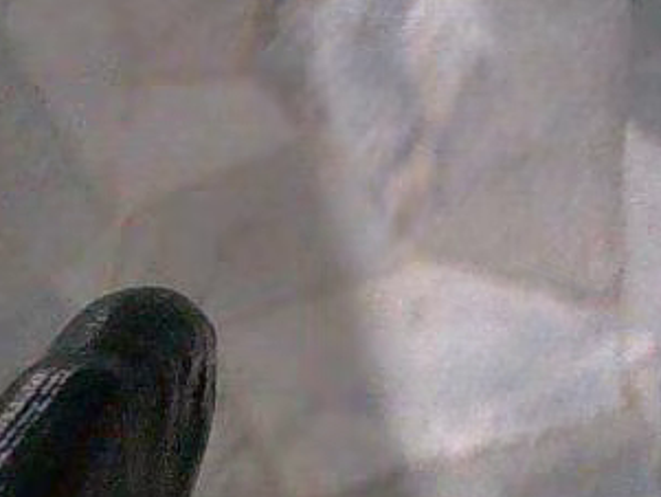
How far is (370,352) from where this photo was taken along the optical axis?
696mm

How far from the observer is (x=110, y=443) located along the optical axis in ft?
0.240

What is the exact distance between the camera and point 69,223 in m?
0.783

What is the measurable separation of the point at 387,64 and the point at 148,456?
685mm

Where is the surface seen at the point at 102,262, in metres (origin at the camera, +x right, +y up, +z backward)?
(-0.188, -0.013, -0.766)

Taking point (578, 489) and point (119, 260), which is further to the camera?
point (119, 260)

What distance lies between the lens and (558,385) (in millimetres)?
656

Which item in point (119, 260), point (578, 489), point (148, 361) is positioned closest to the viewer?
point (148, 361)

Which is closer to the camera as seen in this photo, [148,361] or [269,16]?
[148,361]

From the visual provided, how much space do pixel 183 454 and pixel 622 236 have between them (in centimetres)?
62.4

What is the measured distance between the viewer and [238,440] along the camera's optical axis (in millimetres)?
705

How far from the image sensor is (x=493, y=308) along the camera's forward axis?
0.680 m

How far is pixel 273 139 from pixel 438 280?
0.601 feet

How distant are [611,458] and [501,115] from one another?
28.3 cm

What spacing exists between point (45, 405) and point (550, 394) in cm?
62.1

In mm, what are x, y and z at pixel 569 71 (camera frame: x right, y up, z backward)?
(192, 142, -703)

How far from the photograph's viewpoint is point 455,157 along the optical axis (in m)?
0.712

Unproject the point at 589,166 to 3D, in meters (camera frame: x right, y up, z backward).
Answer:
(0.204, 0.065, -0.685)

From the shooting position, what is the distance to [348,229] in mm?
720

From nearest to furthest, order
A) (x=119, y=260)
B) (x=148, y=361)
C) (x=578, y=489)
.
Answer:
(x=148, y=361) → (x=578, y=489) → (x=119, y=260)

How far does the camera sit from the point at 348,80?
0.747 metres

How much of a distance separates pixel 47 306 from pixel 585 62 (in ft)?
1.594
